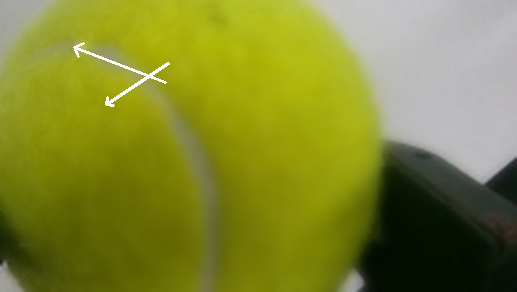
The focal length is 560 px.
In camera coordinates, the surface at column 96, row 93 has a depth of 8.0 cm.
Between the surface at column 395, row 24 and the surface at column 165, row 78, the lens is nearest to the surface at column 165, row 78.
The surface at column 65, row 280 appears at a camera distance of 8.7 cm.
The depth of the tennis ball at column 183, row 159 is 8.0 cm.
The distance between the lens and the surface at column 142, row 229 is 8.2 cm.
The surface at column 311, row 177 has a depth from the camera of 8.7 cm.
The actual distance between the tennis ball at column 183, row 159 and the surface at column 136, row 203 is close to 1.0 cm.
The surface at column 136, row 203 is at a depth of 8.1 cm.
